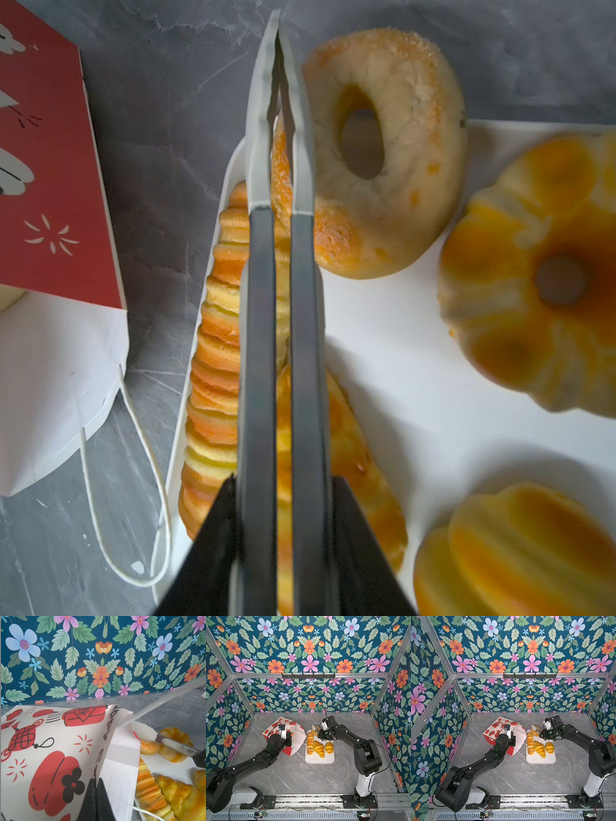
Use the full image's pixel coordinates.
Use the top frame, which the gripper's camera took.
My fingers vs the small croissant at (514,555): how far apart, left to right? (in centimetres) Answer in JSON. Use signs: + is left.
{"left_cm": -8.1}
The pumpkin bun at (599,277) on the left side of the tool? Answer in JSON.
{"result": false}
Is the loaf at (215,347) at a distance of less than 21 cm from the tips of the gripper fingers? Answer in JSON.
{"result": true}
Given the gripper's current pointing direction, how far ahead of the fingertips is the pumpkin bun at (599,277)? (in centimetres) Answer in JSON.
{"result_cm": 4.9}
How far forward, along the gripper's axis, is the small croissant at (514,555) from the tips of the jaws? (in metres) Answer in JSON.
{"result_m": 0.007}
